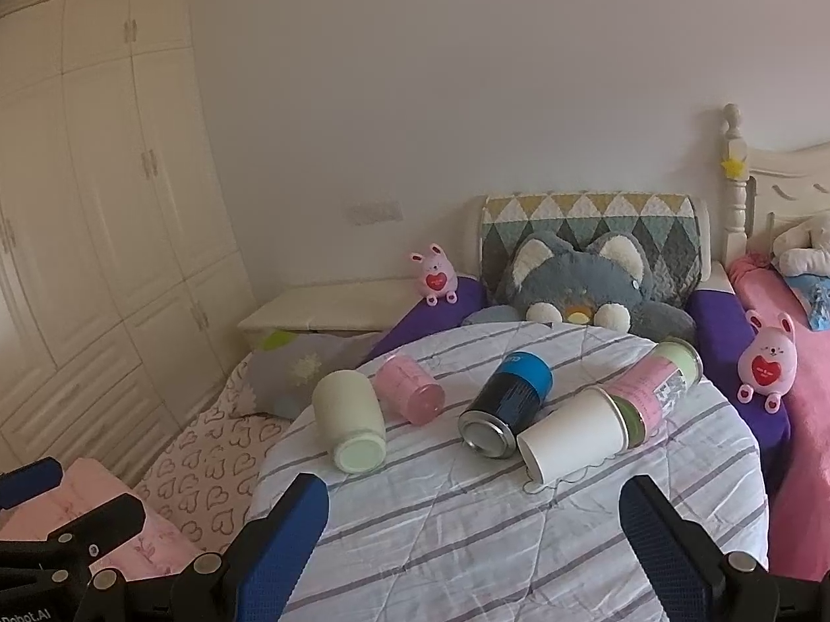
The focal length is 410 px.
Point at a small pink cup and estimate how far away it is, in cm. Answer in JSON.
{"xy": [408, 388], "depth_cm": 46.0}
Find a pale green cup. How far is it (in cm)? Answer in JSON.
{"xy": [349, 424], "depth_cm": 40.7}
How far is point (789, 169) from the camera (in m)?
0.848
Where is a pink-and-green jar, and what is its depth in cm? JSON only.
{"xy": [658, 388], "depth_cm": 37.7}
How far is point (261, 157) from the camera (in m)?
1.550
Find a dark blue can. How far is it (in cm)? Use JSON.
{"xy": [506, 402], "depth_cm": 40.3}
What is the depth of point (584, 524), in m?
0.328
